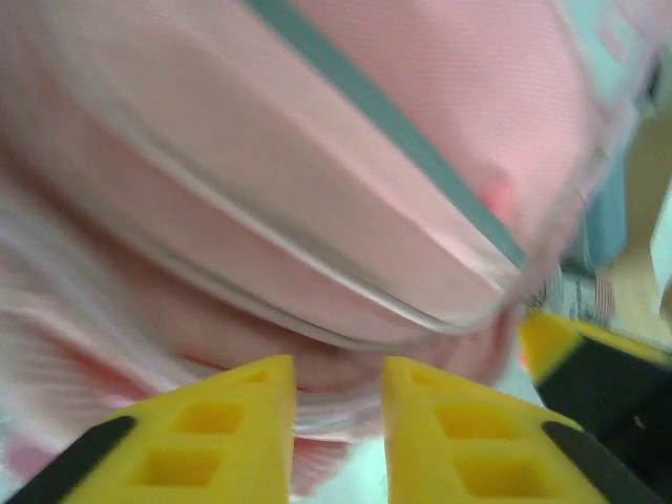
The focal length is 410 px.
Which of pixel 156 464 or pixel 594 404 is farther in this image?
pixel 594 404

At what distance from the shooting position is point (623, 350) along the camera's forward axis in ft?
0.600

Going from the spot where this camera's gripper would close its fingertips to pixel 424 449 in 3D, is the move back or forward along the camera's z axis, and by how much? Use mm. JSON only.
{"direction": "back", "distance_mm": 36}

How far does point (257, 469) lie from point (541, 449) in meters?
0.041

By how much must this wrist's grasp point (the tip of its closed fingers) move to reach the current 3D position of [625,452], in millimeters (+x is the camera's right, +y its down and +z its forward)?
(125, 58, 81)

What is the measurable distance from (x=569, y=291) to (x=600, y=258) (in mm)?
58

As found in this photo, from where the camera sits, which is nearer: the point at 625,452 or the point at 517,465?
the point at 517,465

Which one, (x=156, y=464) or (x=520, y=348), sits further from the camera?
(x=520, y=348)

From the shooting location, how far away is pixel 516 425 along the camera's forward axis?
0.064m

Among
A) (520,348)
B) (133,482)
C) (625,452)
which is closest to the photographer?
(133,482)

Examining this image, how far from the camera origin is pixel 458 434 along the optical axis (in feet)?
0.238

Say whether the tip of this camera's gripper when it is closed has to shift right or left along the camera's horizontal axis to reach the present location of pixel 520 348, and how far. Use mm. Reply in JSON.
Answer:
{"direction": "right", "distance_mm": 98}

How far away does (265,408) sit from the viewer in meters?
0.069

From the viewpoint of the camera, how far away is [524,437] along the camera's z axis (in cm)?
6.0

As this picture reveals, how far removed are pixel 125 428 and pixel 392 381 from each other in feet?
0.161

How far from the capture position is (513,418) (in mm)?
65

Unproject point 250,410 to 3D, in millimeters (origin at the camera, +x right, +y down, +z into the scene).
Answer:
(-14, 26, 68)

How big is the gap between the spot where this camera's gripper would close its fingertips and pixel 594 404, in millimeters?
154

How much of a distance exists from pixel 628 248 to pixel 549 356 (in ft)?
0.961

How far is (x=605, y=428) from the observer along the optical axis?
0.598 ft

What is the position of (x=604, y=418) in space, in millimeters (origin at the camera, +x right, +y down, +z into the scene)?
(121, 76, 183)

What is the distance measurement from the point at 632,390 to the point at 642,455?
0.086ft

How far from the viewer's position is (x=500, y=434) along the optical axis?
0.222 feet

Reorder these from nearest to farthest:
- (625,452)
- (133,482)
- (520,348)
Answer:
1. (133,482)
2. (625,452)
3. (520,348)

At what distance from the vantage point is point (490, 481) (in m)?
0.060

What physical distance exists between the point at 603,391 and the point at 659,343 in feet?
1.412

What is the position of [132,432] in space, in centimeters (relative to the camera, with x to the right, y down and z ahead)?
(-3.0, 2.7, 6.1)
